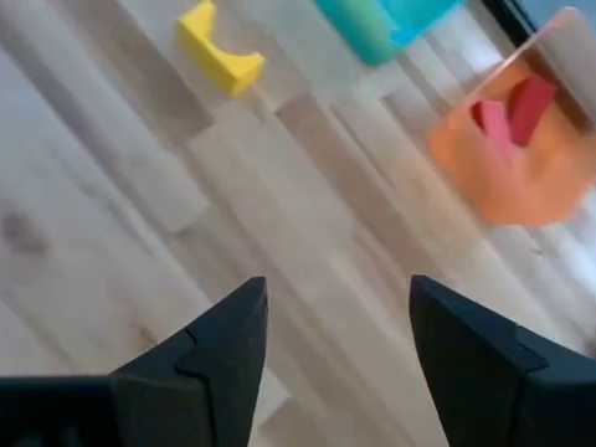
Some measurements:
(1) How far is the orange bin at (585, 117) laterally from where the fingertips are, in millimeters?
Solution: Right: 283 millimeters.
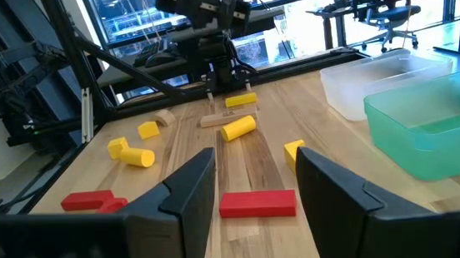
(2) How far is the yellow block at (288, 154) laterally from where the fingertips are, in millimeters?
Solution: Right: 64 millimeters.
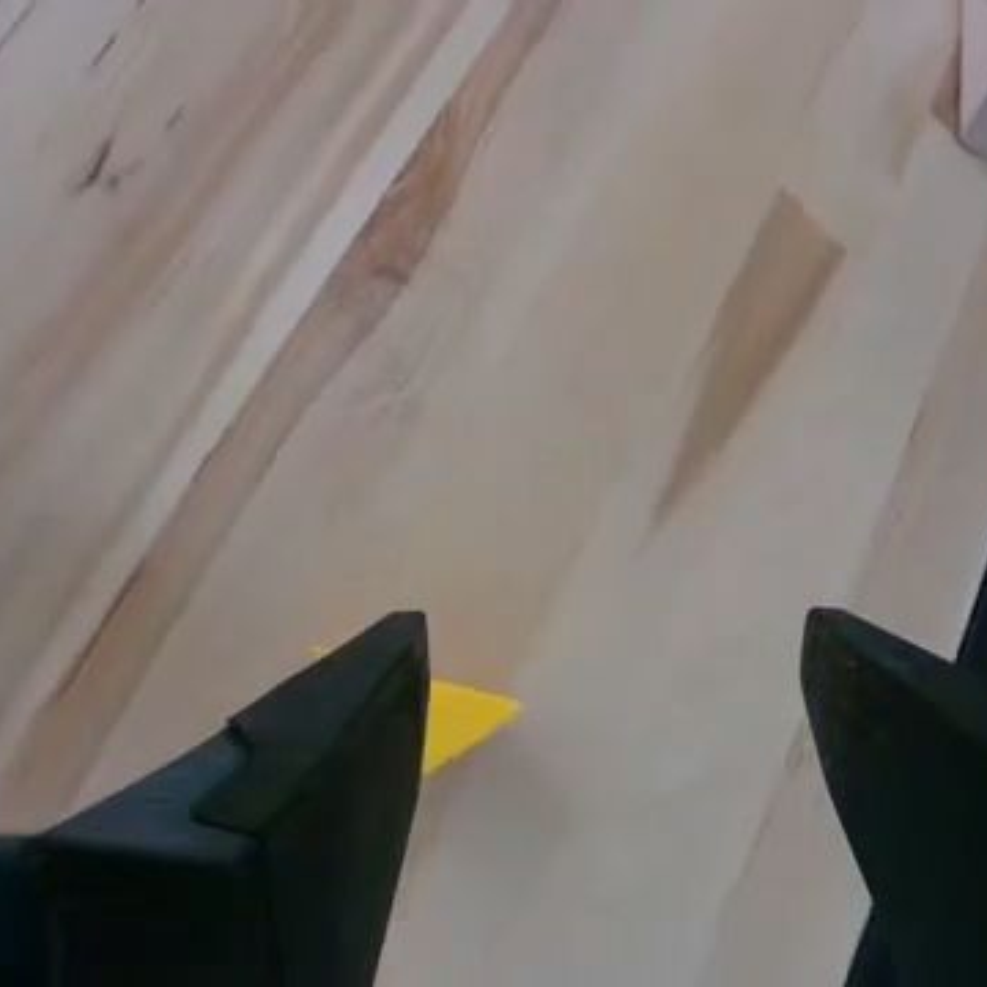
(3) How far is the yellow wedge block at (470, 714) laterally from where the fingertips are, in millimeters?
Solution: Left: 26 millimeters.
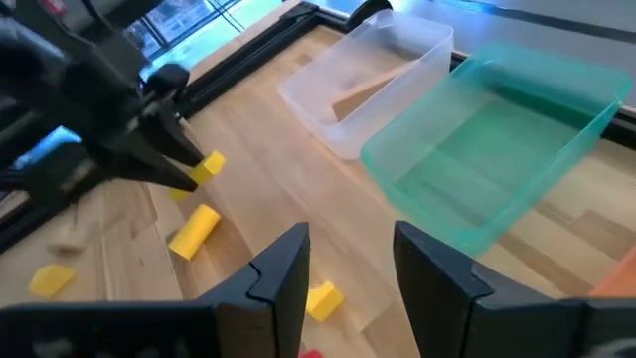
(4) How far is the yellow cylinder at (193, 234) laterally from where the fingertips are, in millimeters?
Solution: Left: 161 millimeters.
